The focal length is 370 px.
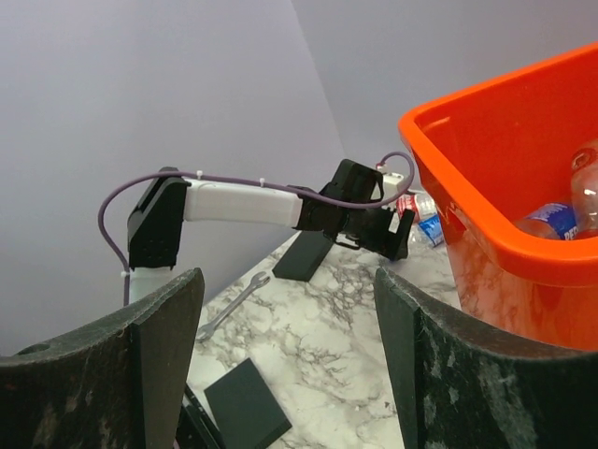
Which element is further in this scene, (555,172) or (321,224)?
(321,224)

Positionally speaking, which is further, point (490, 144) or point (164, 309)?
point (490, 144)

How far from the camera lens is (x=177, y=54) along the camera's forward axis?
2.585 ft

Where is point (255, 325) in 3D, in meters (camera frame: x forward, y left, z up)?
(0.787, 0.100, -0.210)

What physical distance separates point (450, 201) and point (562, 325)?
0.107 m

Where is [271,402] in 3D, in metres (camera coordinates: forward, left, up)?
(0.590, 0.049, -0.284)

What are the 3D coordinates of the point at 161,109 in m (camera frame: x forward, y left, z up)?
(0.793, 0.306, 0.255)

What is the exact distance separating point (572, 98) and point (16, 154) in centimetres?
86.3

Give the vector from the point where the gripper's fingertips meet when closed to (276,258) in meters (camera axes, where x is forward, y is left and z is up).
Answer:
(0.814, 0.062, -0.063)

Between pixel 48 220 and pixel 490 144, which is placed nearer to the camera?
pixel 490 144

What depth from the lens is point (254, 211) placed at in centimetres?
53.6

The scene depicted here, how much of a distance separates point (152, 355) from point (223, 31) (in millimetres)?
894

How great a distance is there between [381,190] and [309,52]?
54.5 centimetres

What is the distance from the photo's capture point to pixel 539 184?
0.453 meters

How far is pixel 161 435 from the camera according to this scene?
0.103m

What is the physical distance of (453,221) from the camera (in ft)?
1.135

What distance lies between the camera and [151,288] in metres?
0.507

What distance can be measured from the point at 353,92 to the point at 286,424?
0.792m

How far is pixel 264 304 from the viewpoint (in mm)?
831

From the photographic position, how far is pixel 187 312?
12.7 centimetres

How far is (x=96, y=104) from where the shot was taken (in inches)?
28.24

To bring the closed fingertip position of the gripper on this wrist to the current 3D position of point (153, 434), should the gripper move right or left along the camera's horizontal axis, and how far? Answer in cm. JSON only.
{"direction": "left", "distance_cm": 3.4}

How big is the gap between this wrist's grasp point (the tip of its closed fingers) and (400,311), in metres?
0.055

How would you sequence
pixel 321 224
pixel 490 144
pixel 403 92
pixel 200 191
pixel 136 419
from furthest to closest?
pixel 403 92 → pixel 321 224 → pixel 200 191 → pixel 490 144 → pixel 136 419

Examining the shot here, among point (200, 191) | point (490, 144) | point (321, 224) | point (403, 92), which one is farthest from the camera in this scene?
point (403, 92)

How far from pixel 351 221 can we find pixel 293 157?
0.461m

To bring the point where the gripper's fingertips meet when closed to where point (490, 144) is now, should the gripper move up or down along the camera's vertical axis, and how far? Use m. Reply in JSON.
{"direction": "up", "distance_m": 0.118}
